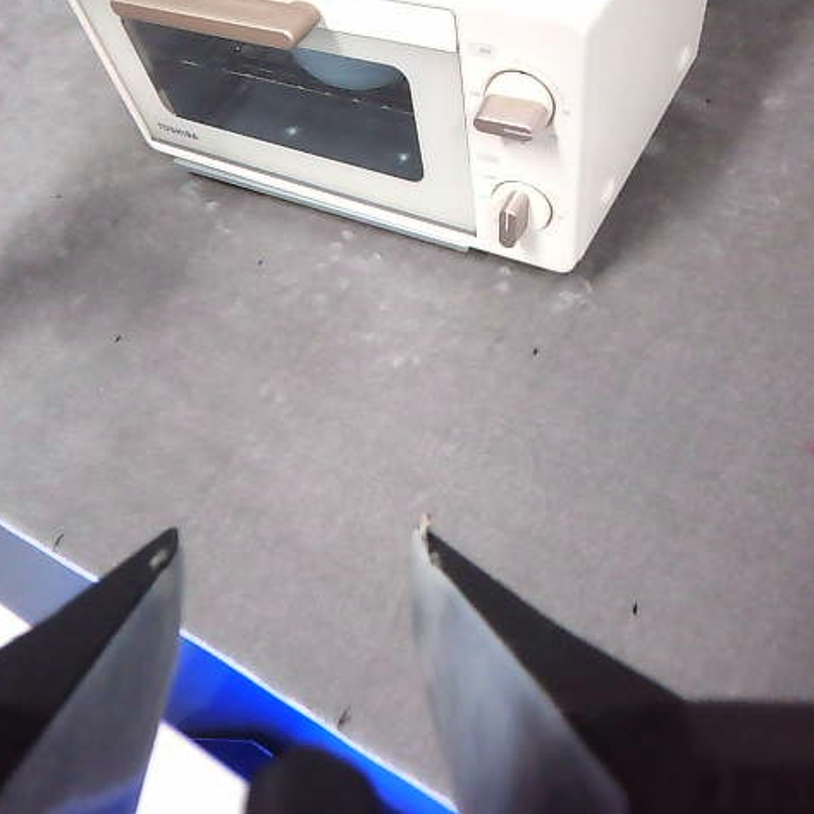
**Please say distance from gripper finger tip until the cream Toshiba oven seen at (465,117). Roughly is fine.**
Looks like 34 cm.

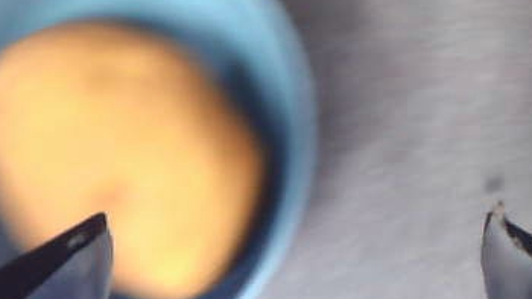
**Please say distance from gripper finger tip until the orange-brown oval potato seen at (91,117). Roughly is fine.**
Looks like 8 cm.

